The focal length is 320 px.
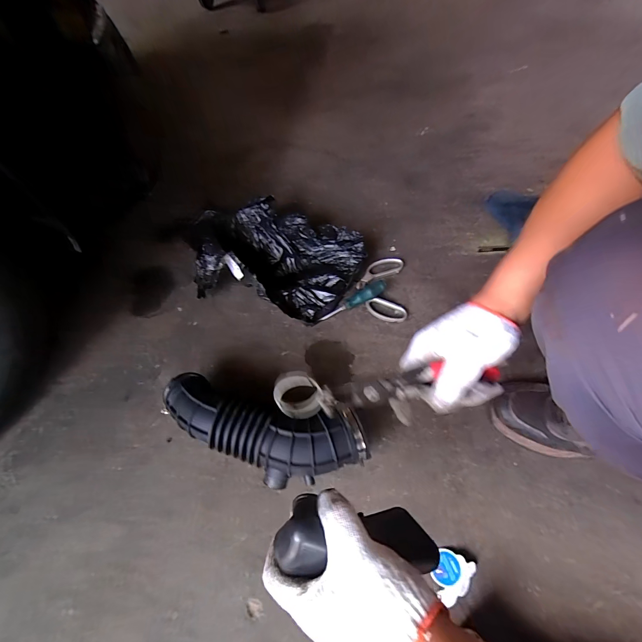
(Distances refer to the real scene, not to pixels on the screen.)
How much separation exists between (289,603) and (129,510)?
0.39 meters

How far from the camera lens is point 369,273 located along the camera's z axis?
2.372 ft

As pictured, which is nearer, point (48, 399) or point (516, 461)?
point (516, 461)

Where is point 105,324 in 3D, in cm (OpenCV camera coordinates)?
(-47.4, 0.8, 70.8)

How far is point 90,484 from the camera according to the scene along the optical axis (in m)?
0.54

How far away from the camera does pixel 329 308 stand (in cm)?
68.4

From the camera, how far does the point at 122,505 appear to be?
51.6 centimetres

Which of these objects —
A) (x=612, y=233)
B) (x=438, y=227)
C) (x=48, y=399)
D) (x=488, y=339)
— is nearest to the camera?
(x=612, y=233)

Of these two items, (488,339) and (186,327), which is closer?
(488,339)

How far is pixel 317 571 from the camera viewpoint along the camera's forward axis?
0.26m

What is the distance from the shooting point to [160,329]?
2.287 feet

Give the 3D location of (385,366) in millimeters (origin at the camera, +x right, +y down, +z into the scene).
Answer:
(124, 89, 620)

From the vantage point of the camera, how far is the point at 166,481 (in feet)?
1.74

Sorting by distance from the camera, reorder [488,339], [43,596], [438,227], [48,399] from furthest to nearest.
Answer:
[438,227] > [48,399] > [43,596] > [488,339]

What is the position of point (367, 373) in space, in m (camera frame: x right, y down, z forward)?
(0.089, 0.100, 0.615)

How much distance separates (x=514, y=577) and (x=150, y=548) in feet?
1.72

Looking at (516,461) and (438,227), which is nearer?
(516,461)

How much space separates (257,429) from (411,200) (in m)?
0.74

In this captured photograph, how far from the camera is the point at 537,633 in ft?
1.37

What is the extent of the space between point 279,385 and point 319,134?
1.20 metres

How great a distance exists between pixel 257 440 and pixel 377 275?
1.443 ft

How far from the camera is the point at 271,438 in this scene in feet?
1.52

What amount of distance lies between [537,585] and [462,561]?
0.10m
